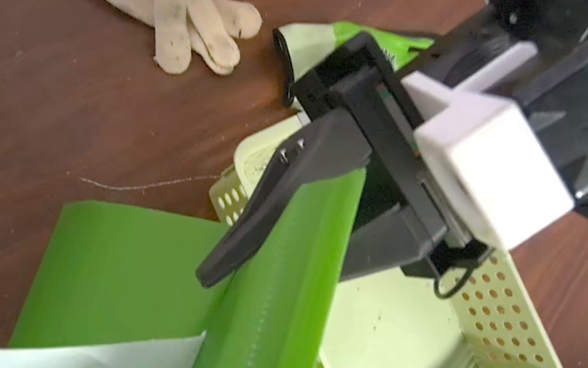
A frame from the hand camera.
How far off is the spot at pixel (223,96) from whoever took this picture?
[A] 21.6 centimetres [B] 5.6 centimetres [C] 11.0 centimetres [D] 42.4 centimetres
D
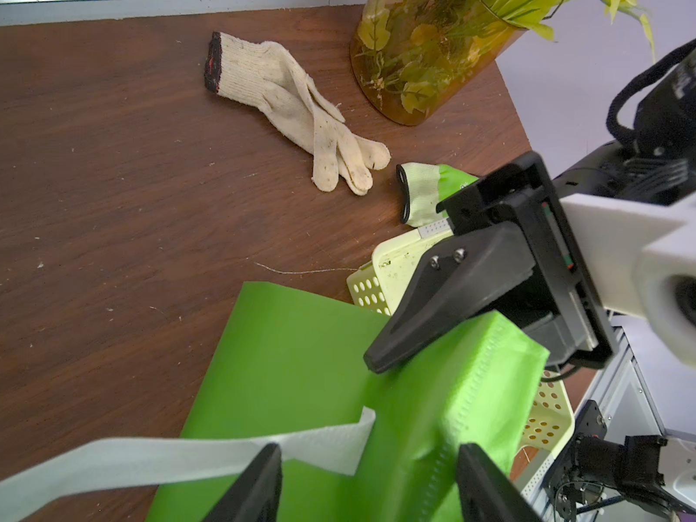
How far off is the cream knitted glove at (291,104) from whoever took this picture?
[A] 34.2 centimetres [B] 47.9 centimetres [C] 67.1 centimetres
A
